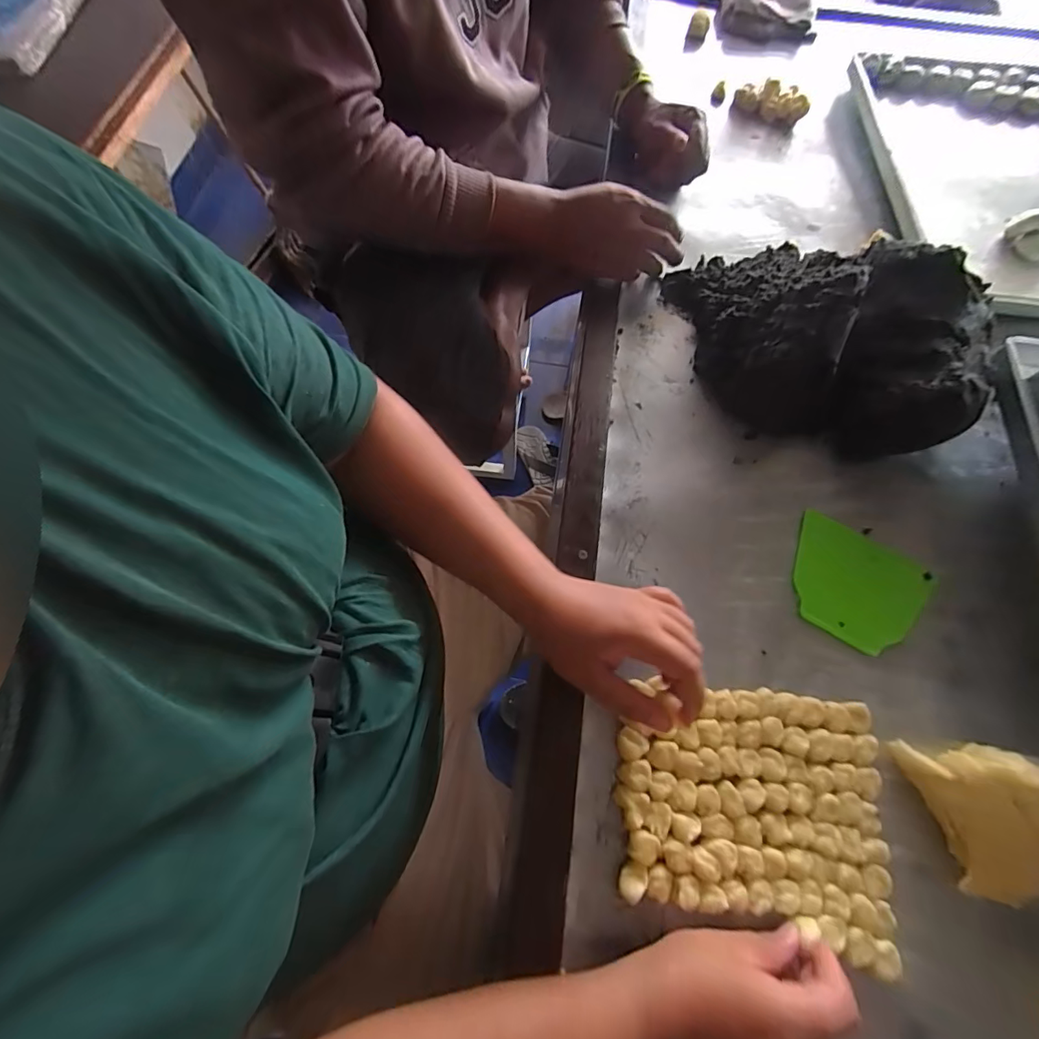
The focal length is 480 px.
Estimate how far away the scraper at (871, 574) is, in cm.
44.1
